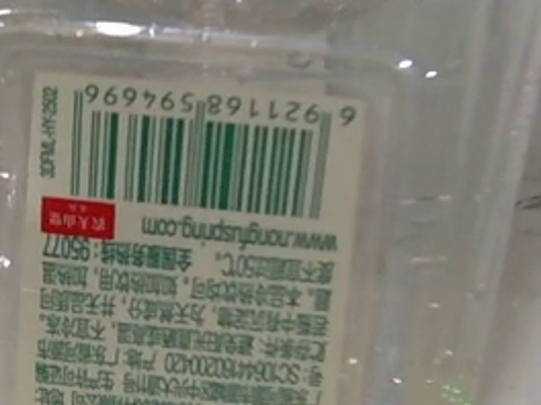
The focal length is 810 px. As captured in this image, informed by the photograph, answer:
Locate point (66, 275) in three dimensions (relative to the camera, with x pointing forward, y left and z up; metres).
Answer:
(0.067, 0.017, -0.006)

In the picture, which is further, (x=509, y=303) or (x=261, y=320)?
(x=509, y=303)

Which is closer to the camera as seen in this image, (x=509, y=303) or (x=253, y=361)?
(x=253, y=361)

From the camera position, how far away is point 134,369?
0.07m

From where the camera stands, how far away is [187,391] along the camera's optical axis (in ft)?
0.23

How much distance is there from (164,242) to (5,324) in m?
0.02

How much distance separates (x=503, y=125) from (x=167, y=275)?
6.9 centimetres

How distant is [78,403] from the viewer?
0.07 meters

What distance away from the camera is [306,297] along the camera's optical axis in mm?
68

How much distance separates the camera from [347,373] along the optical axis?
2.78 inches

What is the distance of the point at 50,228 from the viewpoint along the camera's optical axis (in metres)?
0.07

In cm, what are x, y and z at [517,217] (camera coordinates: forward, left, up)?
(12.9, -3.8, -0.2)

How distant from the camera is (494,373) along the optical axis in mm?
136

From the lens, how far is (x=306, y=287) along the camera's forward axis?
6.8cm

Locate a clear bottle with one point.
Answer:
(199,322)
